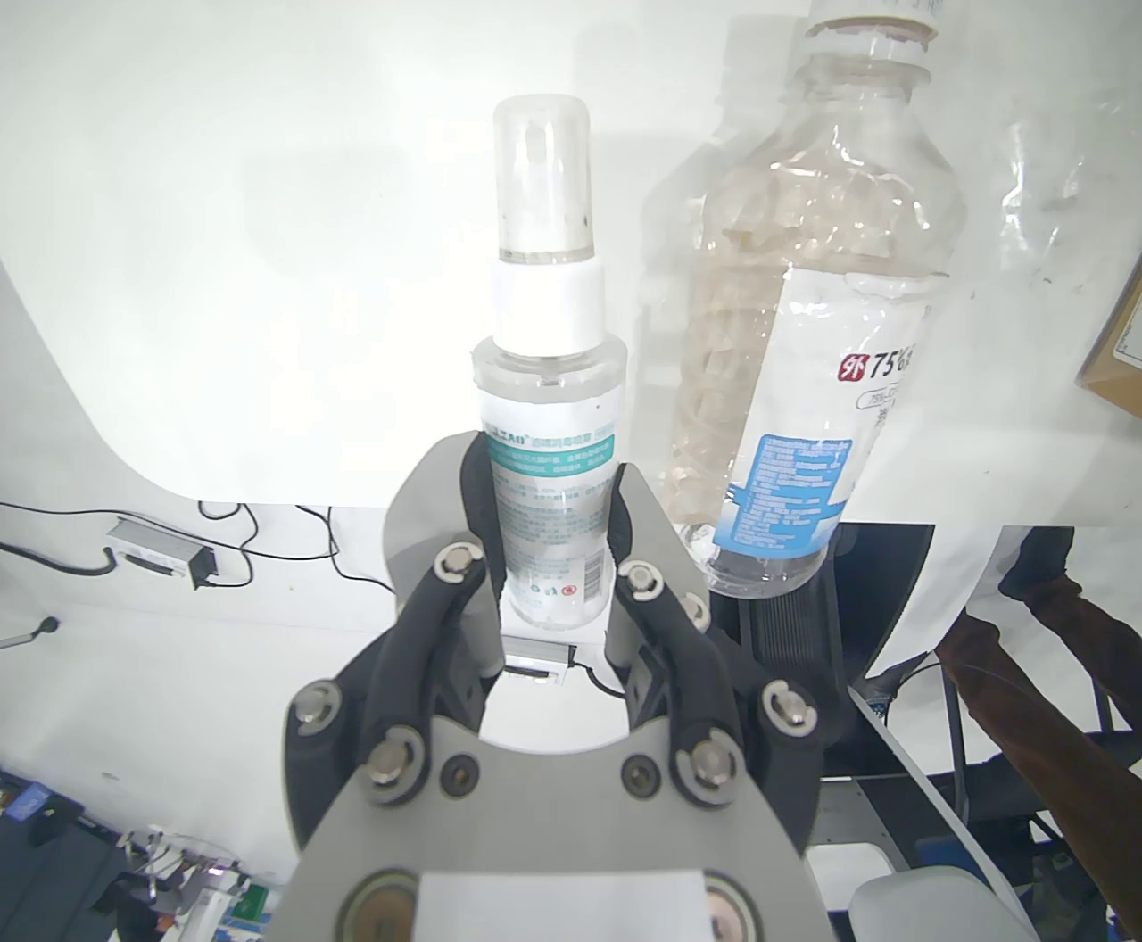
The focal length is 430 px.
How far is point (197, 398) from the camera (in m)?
0.200
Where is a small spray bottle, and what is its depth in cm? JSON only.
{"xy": [549, 367], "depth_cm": 9.9}
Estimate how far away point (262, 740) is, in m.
1.842
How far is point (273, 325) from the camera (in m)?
0.176
